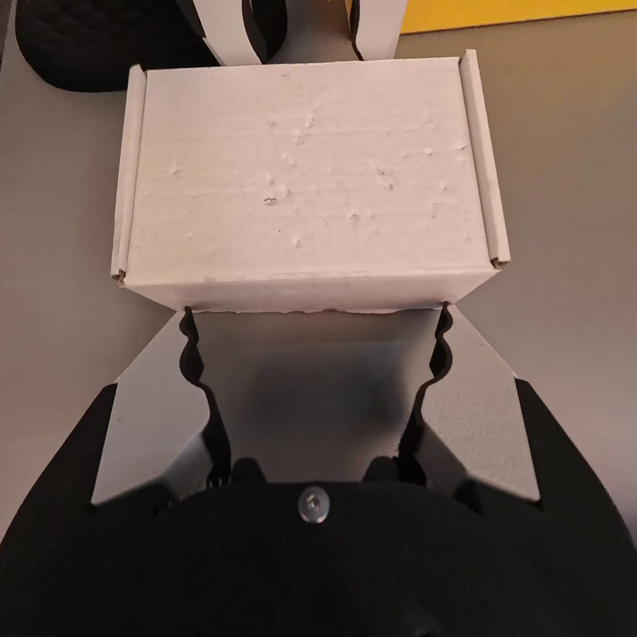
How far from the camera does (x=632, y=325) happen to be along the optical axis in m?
0.150

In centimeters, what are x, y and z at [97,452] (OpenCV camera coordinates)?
(-5.2, 3.2, 6.3)

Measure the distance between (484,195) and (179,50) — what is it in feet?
0.701

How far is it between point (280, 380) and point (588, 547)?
0.399 ft

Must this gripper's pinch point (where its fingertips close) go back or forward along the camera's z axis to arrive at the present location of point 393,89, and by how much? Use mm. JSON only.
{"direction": "back", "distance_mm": 36}

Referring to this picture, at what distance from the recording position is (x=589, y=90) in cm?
18.1

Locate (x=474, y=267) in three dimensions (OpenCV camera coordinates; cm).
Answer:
(5.9, -1.9, 10.1)

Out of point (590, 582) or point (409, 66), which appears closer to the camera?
point (590, 582)

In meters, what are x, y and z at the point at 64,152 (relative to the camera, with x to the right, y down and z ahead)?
(-0.169, -0.110, 0.178)

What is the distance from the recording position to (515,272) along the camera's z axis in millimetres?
157

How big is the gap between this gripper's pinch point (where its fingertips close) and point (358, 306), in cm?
2.7

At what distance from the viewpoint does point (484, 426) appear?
0.068 m

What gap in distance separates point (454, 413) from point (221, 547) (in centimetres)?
6.0

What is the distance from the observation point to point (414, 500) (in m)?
0.051

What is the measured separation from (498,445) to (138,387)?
0.098 m

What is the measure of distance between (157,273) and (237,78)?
0.313 feet

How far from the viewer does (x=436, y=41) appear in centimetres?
19.2

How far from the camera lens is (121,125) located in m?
0.182

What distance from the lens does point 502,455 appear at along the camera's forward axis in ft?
0.203

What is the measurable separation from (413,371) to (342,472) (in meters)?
0.065

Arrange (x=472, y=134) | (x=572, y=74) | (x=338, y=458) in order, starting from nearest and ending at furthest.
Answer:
(x=472, y=134)
(x=338, y=458)
(x=572, y=74)

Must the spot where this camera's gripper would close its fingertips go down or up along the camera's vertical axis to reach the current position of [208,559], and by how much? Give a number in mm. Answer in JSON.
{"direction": "down", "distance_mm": 52}

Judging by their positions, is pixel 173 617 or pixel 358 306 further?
pixel 358 306

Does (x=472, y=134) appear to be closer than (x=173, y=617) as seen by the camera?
No

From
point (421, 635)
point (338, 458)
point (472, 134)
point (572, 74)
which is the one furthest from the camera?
point (572, 74)

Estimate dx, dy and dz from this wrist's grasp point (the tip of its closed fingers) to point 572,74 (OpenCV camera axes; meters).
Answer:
(0.177, -0.155, 0.031)

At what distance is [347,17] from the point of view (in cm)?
19.7
